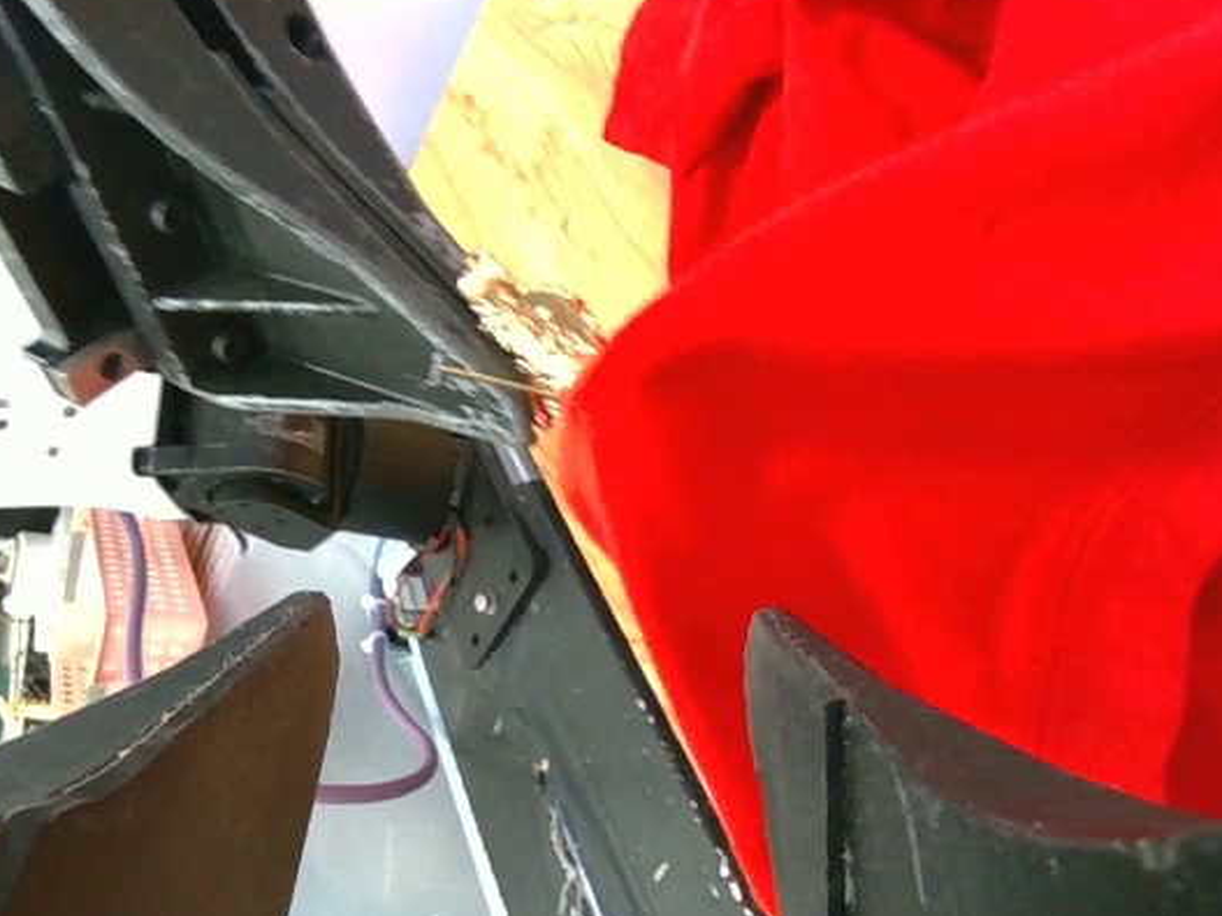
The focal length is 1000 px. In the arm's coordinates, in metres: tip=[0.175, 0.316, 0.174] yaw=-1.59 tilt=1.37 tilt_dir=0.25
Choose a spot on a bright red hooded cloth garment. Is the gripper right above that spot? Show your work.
Bright red hooded cloth garment: at (1046, 509)
Where the gripper would land: (1089, 710)
Gap right in the image ≈ 0.027 m, after correcting for the viewing angle (in raw pixels, the point is left of the landing spot)
Gap up in the image ≈ 0.031 m
Image right, in the arm's axes = (cos(yaw), sin(yaw)) = (cos(-1.59), sin(-1.59)) = (-0.019, -1.000)
Image up, in the arm's axes = (-sin(yaw), cos(yaw)) = (1.000, -0.019)
Move = gap right × image right + gap up × image up = 0.027 × (-0.019, -1.000) + 0.031 × (1.000, -0.019) = (0.030, -0.028) m
Goal = tip + move = (0.175, 0.316) + (0.030, -0.028) = (0.205, 0.288) m
Distance to move = √(0.030² + (-0.028)²) = 0.041 m
Lined up (within 0.02 m)? 0.041 ≥ 0.02, so no
